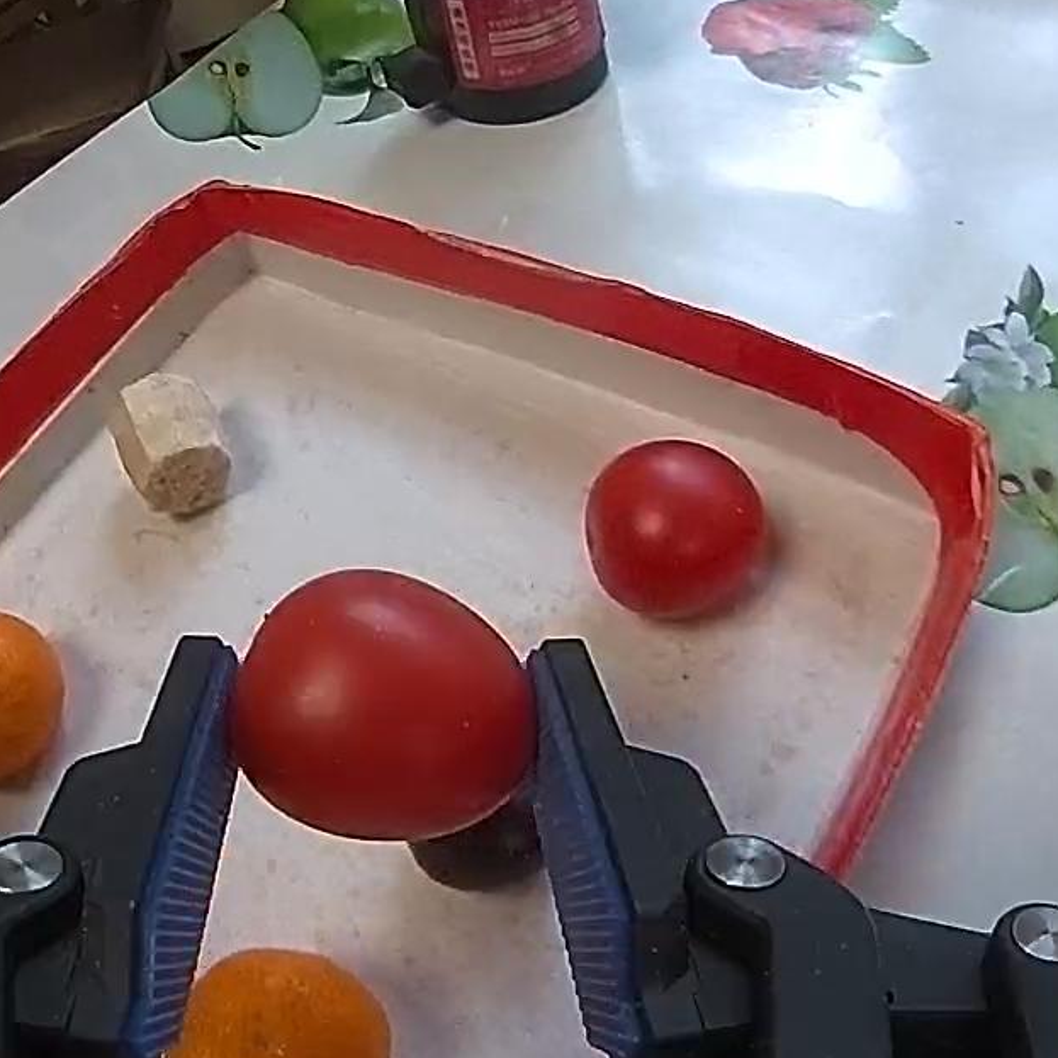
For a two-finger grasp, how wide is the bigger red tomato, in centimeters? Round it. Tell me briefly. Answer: It measures about 3 cm.
